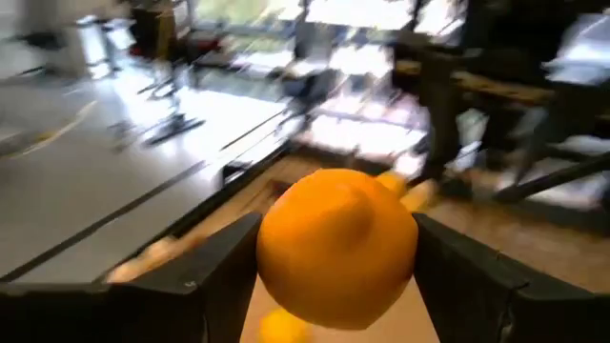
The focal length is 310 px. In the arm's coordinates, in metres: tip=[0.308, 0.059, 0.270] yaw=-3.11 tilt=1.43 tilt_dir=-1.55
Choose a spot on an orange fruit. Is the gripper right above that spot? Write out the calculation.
Orange fruit: at (337, 234)
Where the gripper would land: (336, 228)
Offset right in the picture ≈ -0.004 m
Offset up in the picture ≈ -0.023 m
Picture right, in the arm's axes = (cos(yaw), sin(yaw)) = (cos(-3.11), sin(-3.11)) = (-1.000, -0.032)
Picture up, in the arm's axes = (-sin(yaw), cos(yaw)) = (0.032, -1.000)
Move = offset right × picture right + offset up × picture up = -0.004 × (-1.000, -0.032) + (-0.023) × (0.032, -1.000) = (0.003, 0.023) m
Target = tip + move = (0.308, 0.059) + (0.003, 0.023) = (0.311, 0.082) m
Distance to move = √(0.003² + 0.023²) = 0.023 m
Lined up (within 0.02 m)? 0.023 ≥ 0.02, so no
